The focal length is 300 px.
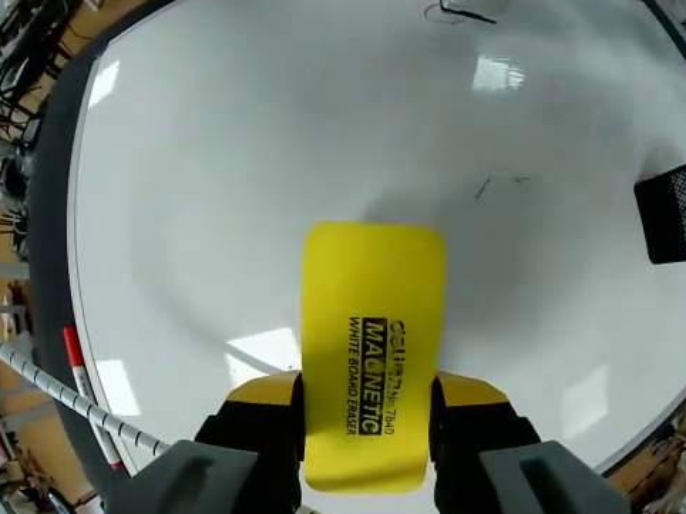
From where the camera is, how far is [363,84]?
180mm

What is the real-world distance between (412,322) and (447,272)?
0.274 ft

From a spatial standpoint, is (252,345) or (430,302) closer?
(430,302)

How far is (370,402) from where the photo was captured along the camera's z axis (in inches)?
3.60

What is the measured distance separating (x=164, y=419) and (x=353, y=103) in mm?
265

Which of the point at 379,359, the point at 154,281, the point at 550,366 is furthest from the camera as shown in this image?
the point at 154,281

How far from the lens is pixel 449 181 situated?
0.556 ft

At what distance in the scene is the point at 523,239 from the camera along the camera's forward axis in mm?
163

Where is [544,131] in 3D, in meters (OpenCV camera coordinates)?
(0.143, -0.090, 0.166)

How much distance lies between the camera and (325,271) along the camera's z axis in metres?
0.094

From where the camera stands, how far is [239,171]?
0.182 metres

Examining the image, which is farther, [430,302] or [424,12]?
[424,12]

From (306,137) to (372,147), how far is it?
42 mm

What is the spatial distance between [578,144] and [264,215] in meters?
0.233

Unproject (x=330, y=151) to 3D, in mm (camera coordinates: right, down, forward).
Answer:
(-8, -65, 178)

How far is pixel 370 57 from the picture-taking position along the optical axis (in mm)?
182

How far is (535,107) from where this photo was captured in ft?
0.551

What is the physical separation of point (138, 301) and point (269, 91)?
178 mm

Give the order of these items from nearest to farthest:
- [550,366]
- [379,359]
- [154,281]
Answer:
[379,359] → [550,366] → [154,281]

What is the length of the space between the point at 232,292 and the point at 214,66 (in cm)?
18.3

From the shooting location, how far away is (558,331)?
0.509 feet

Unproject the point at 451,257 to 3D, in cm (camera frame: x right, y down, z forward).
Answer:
(6.3, 0.0, 16.6)

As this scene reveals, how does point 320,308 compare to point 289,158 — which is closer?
point 320,308
